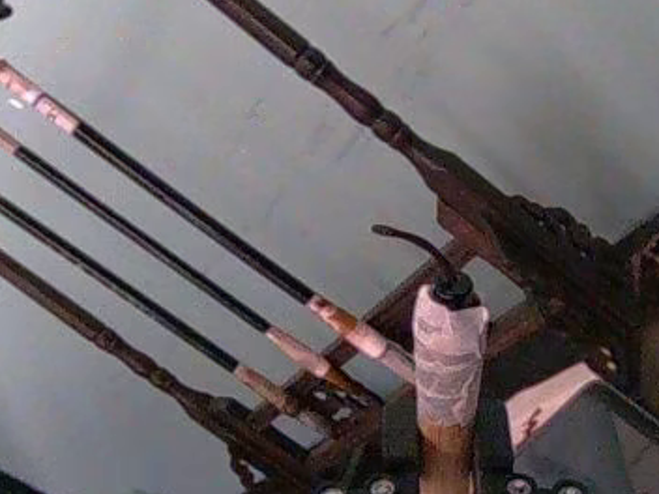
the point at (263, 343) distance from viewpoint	0.629 meters
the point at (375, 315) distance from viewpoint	0.369 meters
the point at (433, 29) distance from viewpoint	0.386 meters
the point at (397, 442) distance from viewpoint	0.162 meters
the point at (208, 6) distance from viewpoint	0.429 meters
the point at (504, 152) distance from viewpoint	0.421 meters
